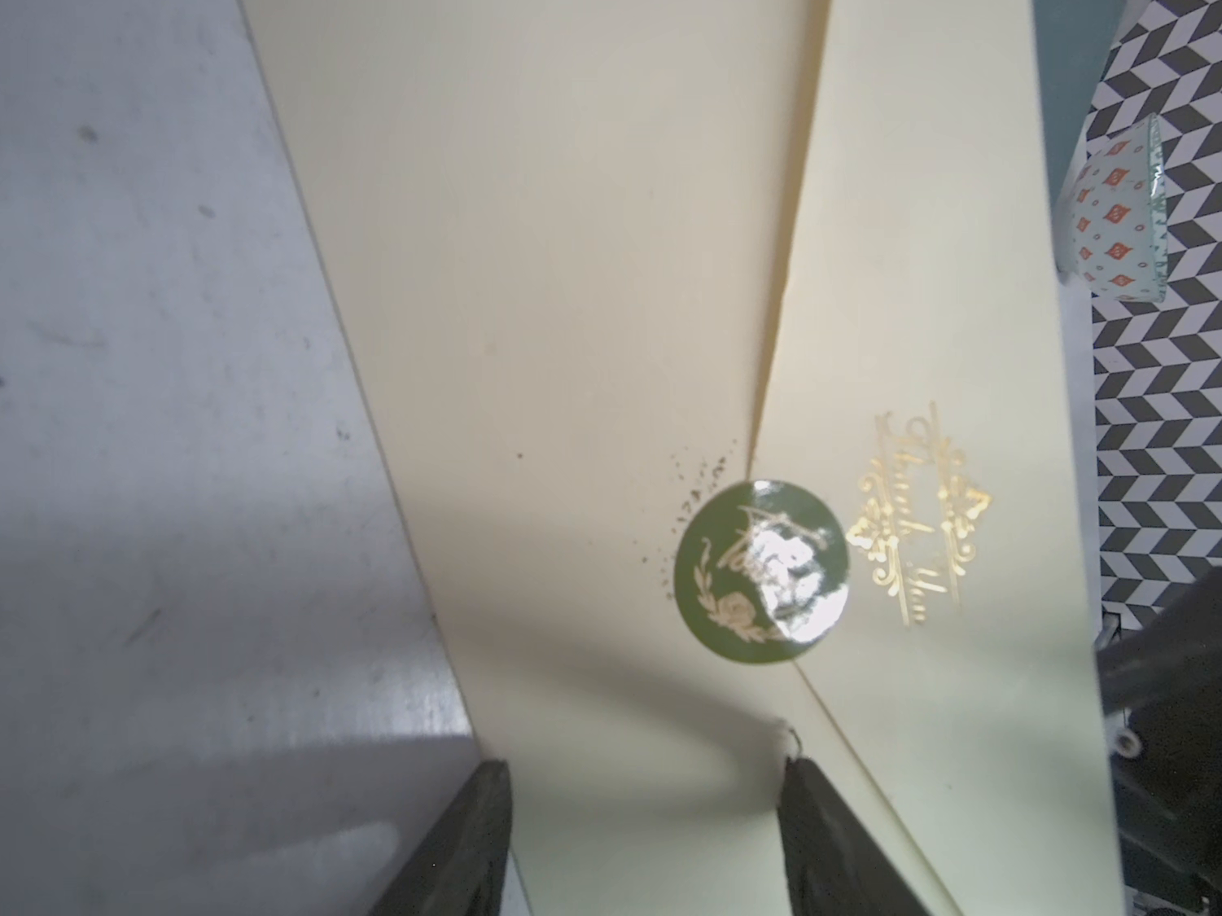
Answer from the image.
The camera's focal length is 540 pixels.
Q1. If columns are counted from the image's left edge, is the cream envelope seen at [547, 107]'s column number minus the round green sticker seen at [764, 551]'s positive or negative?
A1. Negative

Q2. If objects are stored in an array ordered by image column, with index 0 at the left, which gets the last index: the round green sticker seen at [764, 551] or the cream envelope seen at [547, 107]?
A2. The round green sticker

